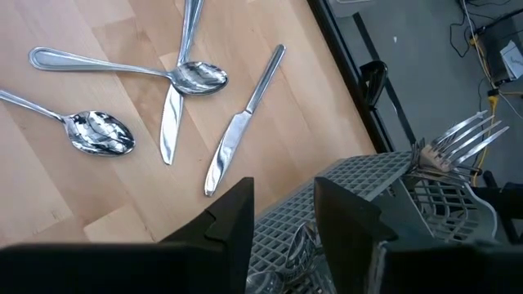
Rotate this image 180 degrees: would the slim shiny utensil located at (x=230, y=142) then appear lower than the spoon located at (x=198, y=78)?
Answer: no
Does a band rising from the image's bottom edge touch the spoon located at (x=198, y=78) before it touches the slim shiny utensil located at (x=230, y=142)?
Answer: no
